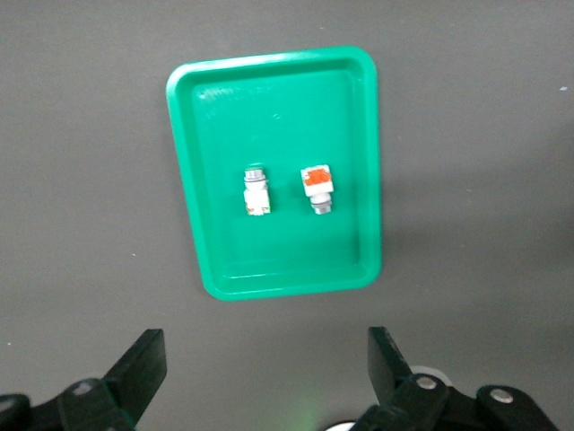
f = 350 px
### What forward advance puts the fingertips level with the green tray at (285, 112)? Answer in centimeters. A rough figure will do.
Still 32 cm.

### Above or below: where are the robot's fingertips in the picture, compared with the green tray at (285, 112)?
The robot's fingertips appear below the green tray at (285, 112) in the picture.

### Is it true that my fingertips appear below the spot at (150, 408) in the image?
No.

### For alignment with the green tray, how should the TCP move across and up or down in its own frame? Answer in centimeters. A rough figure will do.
It needs 0 cm to the right and 18 cm up.

